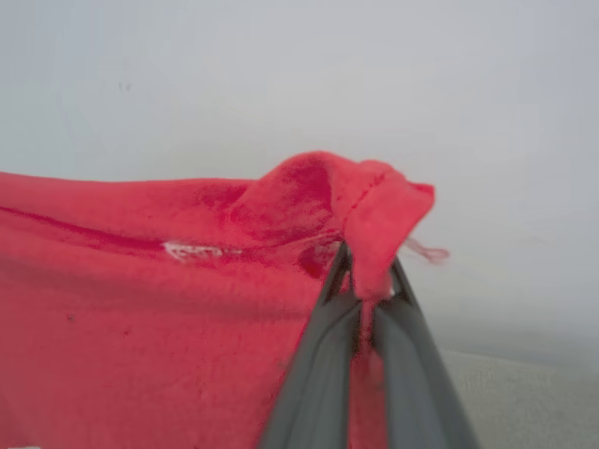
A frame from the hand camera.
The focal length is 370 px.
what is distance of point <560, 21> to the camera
About 0.316 m

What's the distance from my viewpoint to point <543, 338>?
About 0.505 m

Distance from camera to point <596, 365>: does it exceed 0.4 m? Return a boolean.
True

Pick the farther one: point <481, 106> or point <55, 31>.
Point <55, 31>

